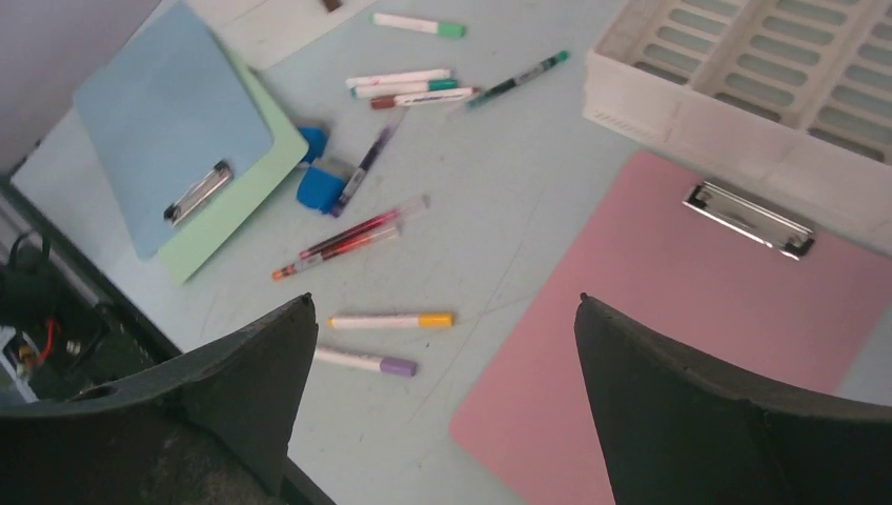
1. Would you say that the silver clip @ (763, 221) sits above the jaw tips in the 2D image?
Yes.
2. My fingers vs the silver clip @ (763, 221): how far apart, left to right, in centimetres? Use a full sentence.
To line the gripper up with the silver clip @ (763, 221), it needs to move 26.1 centimetres right.
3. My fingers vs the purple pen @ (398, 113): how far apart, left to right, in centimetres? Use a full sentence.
To line the gripper up with the purple pen @ (398, 113), it needs to move 5.5 centimetres left.
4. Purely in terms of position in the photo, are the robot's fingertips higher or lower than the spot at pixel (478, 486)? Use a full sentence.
The robot's fingertips are higher in the photo.
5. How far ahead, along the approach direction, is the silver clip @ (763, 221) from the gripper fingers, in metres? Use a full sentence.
Ignoring sideways offset, the silver clip @ (763, 221) is ahead of the fingertips along the gripper's pointing direction by 0.172 metres.
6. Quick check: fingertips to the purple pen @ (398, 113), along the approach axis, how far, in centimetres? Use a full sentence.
The gripper's remaining advance to be level with the purple pen @ (398, 113) is 35.4 centimetres.
